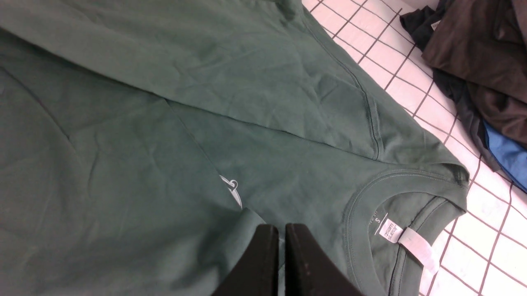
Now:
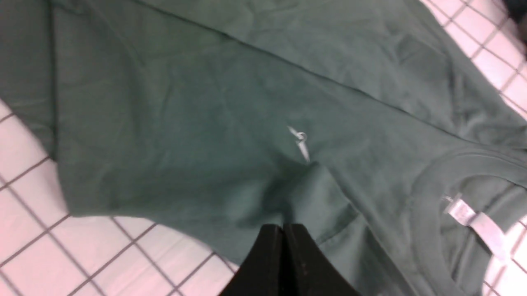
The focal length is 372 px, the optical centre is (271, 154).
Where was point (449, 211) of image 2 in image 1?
[379, 232]
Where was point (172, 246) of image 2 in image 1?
out of view
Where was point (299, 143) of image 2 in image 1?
[232, 190]
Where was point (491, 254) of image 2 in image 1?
[422, 266]
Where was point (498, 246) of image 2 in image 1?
[427, 256]
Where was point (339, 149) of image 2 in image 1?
[271, 190]
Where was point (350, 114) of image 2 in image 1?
[277, 155]
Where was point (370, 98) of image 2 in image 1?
[295, 137]
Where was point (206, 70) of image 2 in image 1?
[133, 132]
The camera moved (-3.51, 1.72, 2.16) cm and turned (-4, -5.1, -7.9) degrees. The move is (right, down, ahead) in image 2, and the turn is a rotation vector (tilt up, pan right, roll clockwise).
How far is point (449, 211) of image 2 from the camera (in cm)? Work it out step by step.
Match in image 1: (379, 232)
Lens distortion: small
With the camera's turn undone = (379, 232) rotated by (4, 5.1, 7.9) degrees = (404, 224)
Shift in x = 404 - 449 = -45 px
Pixels from centre = 404 - 271 = 133 px
Depth = (focal length * move right - pixels from centre * move ahead) / shift = (372 * (-3.51) - 133 * 2.16) / (-45) = (-1305.72 - 287.28) / (-45) = -1593 / (-45) = 35.4 cm
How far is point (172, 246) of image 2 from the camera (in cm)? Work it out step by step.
Match in image 1: out of view, so can't triangulate
Depth ~ 30.2 cm
